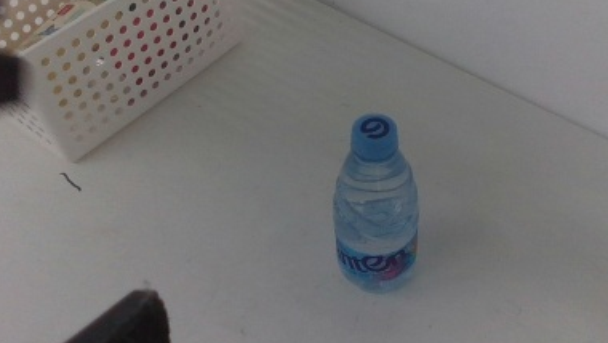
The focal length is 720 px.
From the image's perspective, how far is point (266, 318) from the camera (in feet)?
1.889

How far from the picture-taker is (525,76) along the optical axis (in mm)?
701

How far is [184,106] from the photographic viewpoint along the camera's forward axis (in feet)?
2.442

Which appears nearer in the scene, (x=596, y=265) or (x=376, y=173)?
(x=376, y=173)

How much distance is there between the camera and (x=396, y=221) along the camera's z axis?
52.0cm

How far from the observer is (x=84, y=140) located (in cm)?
68.5

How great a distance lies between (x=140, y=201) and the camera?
2.174ft

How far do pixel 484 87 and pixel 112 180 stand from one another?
0.378 m

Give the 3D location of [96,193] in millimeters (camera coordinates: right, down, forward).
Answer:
(-189, 20, 673)

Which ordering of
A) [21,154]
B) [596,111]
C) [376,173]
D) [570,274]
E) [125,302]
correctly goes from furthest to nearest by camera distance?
[21,154]
[596,111]
[570,274]
[376,173]
[125,302]

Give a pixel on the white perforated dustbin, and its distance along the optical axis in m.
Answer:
(114, 8), 0.626 m

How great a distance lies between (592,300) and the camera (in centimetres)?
56.4

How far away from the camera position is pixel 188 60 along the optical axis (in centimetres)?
75.4

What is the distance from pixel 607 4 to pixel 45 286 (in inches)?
20.34

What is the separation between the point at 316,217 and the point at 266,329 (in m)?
0.115

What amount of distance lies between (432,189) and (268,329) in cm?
19.7

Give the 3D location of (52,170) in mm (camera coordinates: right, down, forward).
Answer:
(-236, -1, 695)

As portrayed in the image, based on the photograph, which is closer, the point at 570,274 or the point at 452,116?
the point at 570,274
